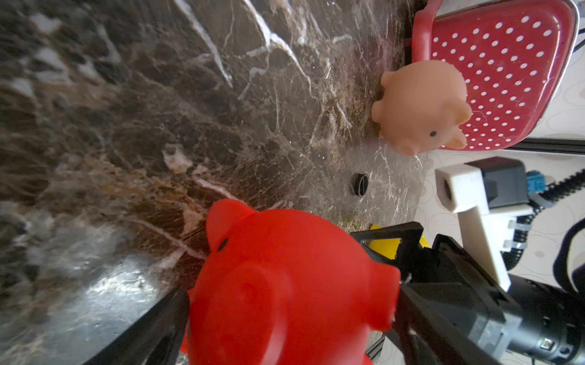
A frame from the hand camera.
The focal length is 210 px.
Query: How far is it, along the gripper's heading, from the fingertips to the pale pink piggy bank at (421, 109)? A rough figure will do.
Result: 20 centimeters.
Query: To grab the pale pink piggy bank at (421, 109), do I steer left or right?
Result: Right.
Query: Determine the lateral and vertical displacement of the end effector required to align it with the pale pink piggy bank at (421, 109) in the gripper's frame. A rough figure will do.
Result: Right by 16 centimeters, up by 5 centimeters.
